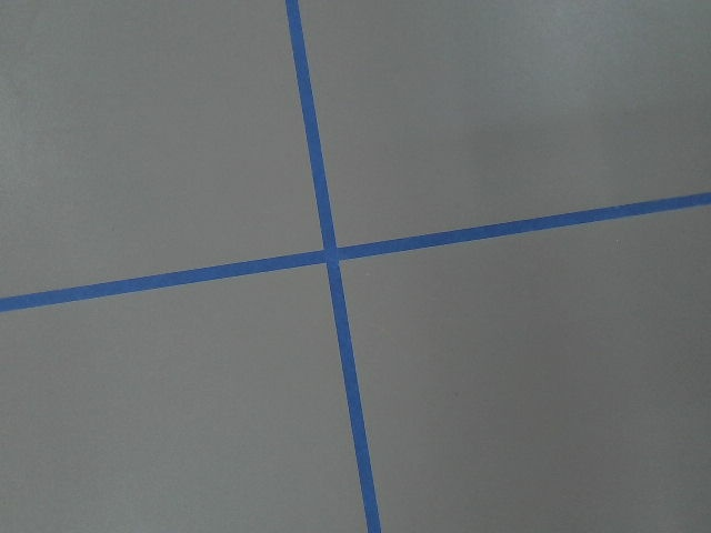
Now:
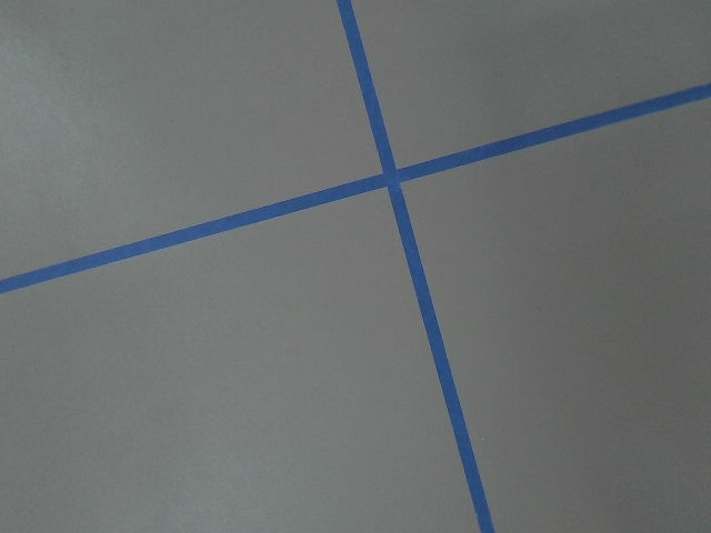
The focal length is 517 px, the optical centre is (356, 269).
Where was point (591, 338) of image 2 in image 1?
[499, 424]
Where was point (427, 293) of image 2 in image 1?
[352, 368]
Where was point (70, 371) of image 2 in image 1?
out of view
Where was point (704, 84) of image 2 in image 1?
[615, 206]
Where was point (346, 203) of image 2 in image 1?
[285, 274]
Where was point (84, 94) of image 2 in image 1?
[37, 136]
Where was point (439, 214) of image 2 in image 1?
[372, 294]
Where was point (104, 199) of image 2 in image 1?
[42, 241]
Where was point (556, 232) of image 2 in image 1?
[476, 322]
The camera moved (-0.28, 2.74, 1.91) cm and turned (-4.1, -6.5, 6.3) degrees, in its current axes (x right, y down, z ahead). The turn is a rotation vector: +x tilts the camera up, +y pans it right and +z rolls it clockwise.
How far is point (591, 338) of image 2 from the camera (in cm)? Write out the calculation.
Same point in image 1: (499, 424)
Lens distortion: small
With the camera's turn undone = (499, 424) rotated by (4.1, 6.5, -6.3) degrees = (576, 370)
Parallax in y = 370 − 338 = 32 px
Pixels from centre = 370 − 269 = 101 px
Depth = (focal length × move down − pixels from centre × move ahead) / parallax = (517 × 2.74 − 101 × 1.91) / 32 = (1416.58 − 192.91) / 32 = 1223.67 / 32 = 38.2 cm
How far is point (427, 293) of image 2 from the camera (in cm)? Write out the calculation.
Same point in image 1: (352, 368)
Lens distortion: small
With the camera's turn undone = (352, 368) rotated by (4.1, 6.5, -6.3) degrees = (419, 327)
Parallax in y = 327 − 293 = 34 px
Pixels from centre = 327 − 269 = 58 px
Depth = (focal length × move down − pixels from centre × move ahead) / parallax = (517 × 2.74 − 58 × 1.91) / 34 = (1416.58 − 110.78) / 34 = 1305.8 / 34 = 38.4 cm
